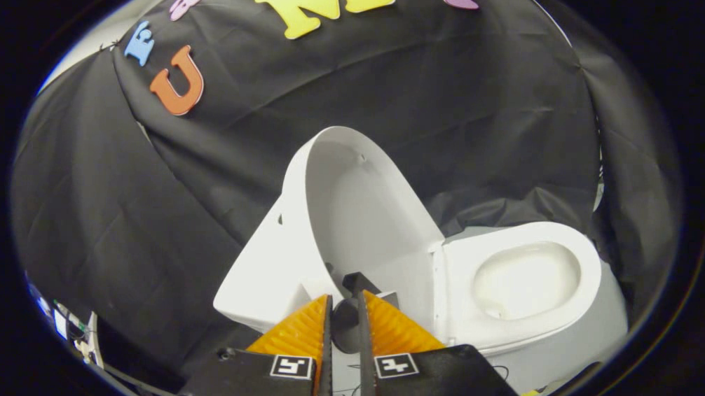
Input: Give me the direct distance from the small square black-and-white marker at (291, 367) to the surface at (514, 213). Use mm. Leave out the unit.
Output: 1211
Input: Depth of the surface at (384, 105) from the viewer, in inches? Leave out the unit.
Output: 29.2
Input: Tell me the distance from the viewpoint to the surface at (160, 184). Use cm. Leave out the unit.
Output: 85.2
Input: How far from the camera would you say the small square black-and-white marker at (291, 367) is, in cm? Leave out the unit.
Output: 5.6
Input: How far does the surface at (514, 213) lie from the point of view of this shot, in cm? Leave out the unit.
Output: 92.4
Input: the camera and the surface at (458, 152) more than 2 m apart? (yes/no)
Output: No.
